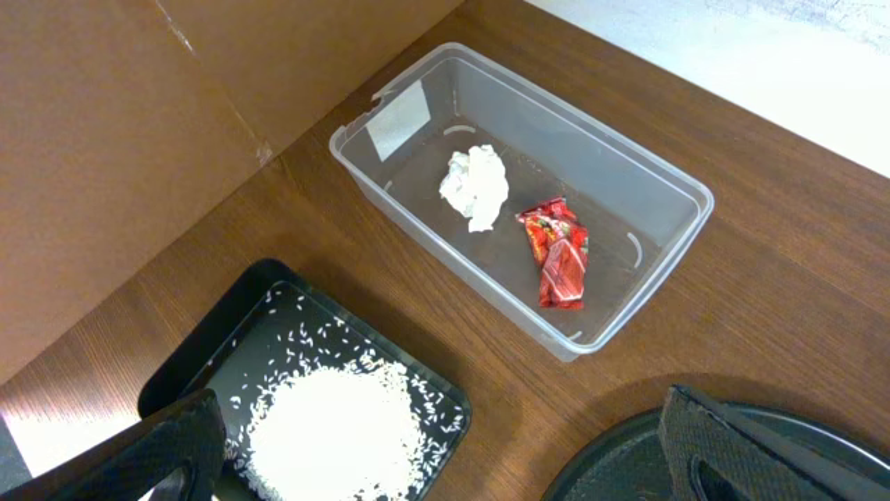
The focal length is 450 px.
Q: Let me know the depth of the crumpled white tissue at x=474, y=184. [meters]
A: 0.484 meters
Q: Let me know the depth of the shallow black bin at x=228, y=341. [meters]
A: 0.459 meters
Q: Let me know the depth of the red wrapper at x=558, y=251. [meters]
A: 0.434 meters
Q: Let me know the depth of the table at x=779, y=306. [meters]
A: 0.421 meters
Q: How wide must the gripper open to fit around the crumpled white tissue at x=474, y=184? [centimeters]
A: 7.2 centimeters
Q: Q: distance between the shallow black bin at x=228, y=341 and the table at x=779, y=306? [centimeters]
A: 53.9 centimeters
